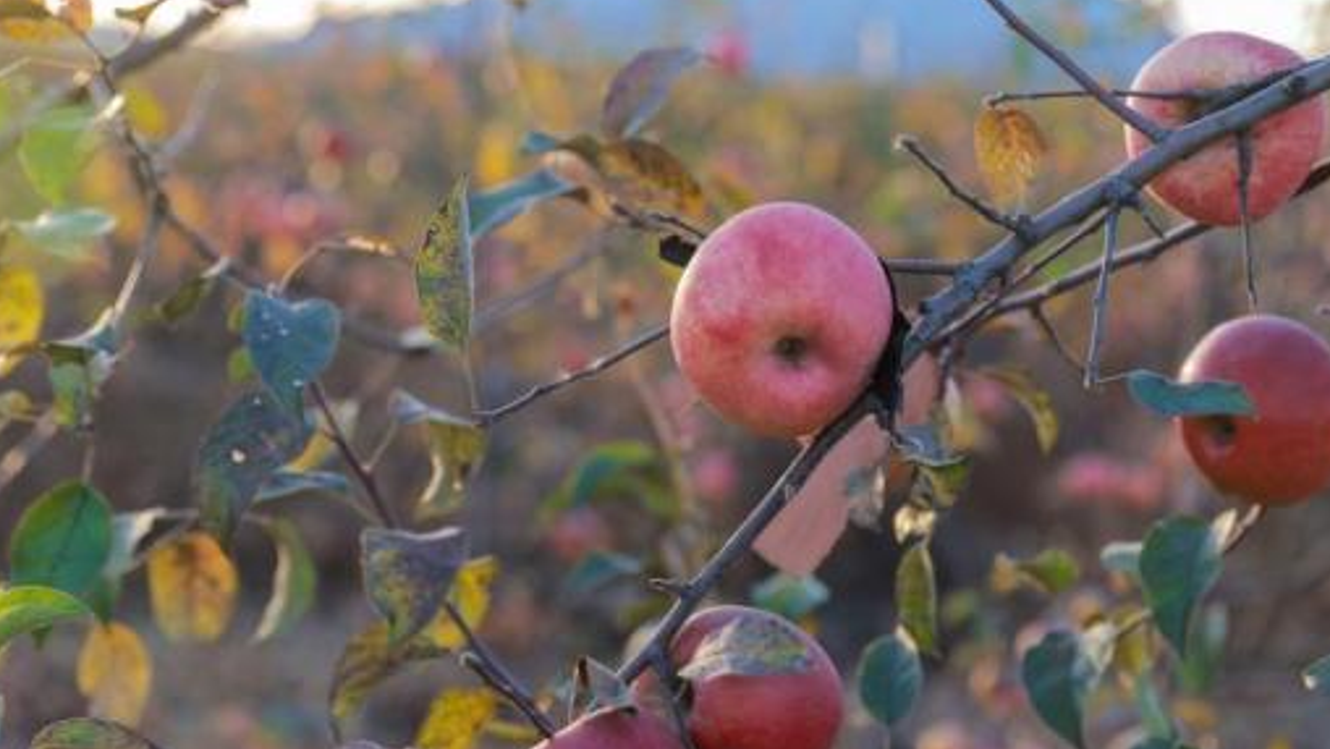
(1) i wonder if the red apple near [781, 318] is wider than 4 centimetres
True or false?
Solution: true
(2) Give me the depth of the red apple near [781, 318].
Solution: Close to 109.0 centimetres.
